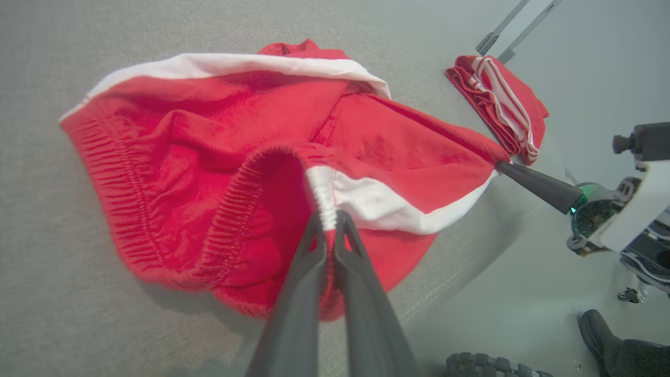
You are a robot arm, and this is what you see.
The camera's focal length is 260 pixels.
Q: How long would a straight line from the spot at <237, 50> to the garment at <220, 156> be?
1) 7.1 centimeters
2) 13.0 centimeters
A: 2
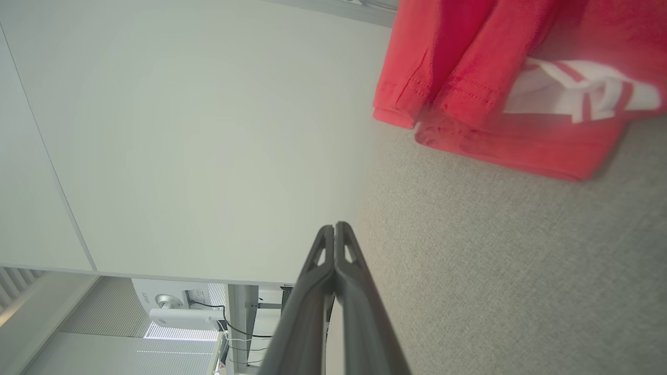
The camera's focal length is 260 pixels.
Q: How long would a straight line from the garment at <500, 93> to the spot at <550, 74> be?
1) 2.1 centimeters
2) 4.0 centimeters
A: 1
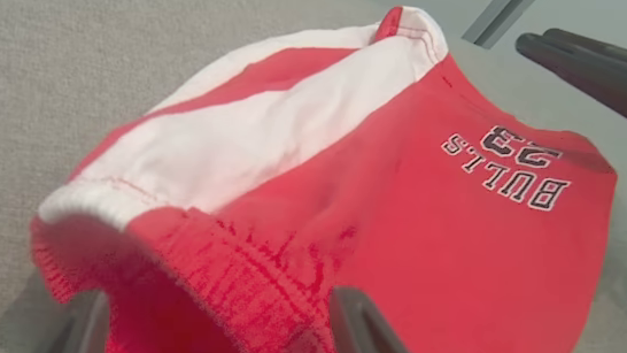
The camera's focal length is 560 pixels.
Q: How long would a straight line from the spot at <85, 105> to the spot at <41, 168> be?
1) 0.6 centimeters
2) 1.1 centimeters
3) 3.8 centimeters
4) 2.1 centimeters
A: 3
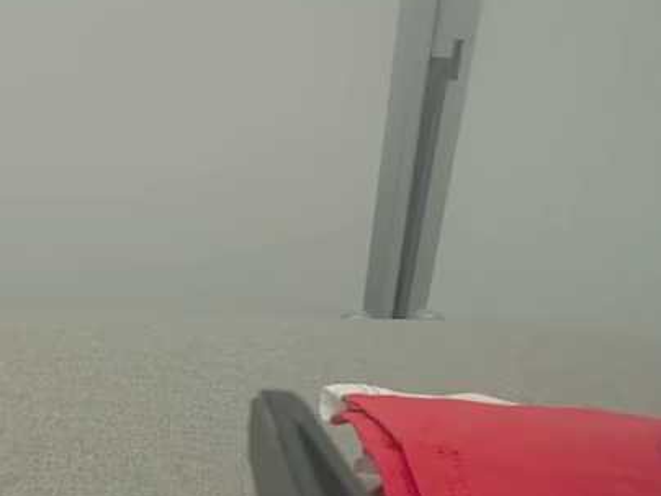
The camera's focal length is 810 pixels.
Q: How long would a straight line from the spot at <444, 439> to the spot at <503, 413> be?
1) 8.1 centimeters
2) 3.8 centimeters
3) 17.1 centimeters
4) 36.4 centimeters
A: 2
